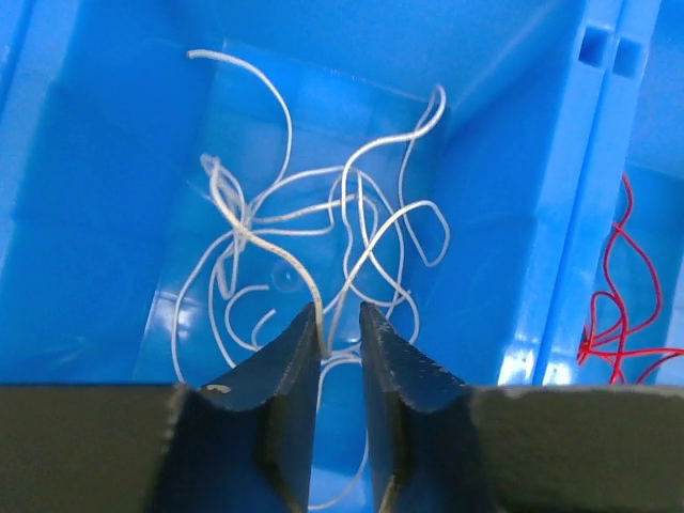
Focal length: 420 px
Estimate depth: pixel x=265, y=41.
~20.4 centimetres
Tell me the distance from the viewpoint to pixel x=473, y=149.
~18.4 centimetres
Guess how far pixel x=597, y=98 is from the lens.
~12.3 centimetres
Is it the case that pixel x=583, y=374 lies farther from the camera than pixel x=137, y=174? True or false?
true
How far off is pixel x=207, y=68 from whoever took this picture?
~20.2 centimetres
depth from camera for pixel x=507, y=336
~12.1 centimetres
